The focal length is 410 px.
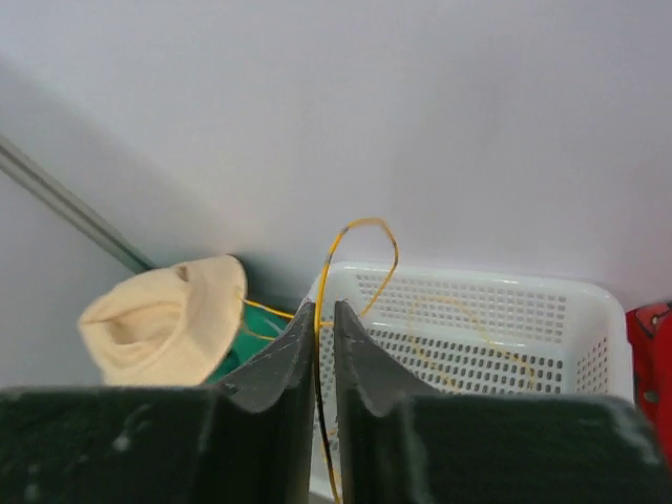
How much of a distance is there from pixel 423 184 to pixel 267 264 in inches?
12.74

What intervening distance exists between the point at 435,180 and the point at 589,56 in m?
0.152

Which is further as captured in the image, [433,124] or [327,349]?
[327,349]

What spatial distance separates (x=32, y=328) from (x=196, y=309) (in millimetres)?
321

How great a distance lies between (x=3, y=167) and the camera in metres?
0.584

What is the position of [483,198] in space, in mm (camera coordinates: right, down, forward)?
(135, -52, 376)

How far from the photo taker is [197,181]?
0.508 metres

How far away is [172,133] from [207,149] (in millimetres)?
41

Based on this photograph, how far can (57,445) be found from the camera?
31 millimetres

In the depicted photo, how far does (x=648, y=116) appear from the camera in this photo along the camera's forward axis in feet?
0.869

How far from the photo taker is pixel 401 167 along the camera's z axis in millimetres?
376

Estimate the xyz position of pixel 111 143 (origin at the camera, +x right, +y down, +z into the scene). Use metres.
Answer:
(-0.275, -0.138, 0.500)

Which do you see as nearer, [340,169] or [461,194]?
[461,194]

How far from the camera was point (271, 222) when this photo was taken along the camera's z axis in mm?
532

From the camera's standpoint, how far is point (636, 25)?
0.227 metres

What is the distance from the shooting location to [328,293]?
55.1cm

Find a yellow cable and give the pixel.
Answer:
(362,222)

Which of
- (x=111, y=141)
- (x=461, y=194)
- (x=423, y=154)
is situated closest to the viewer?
(x=423, y=154)
